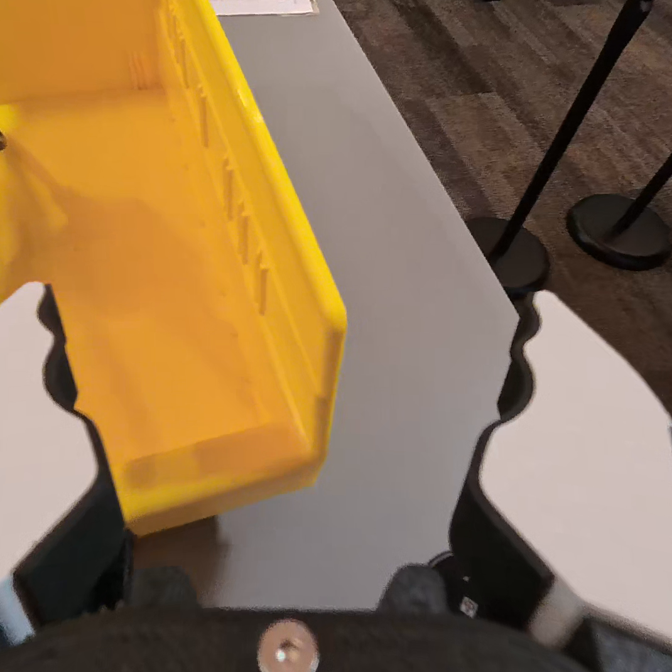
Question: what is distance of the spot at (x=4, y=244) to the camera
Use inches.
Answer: approximately 9.1 in

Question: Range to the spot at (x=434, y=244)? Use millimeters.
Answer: approximately 268 mm

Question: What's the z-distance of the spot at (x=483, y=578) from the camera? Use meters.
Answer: approximately 0.078 m

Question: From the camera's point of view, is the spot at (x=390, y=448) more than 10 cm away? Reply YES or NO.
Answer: YES

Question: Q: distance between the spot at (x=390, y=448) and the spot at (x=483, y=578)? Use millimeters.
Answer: approximately 131 mm

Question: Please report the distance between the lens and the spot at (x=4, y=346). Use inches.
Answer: approximately 3.6 in

